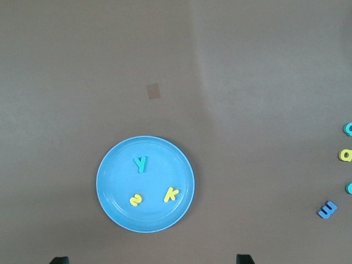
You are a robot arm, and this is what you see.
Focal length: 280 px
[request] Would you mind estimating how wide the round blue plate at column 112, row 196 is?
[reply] 19.9 cm
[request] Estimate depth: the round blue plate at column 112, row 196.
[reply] 58.2 cm
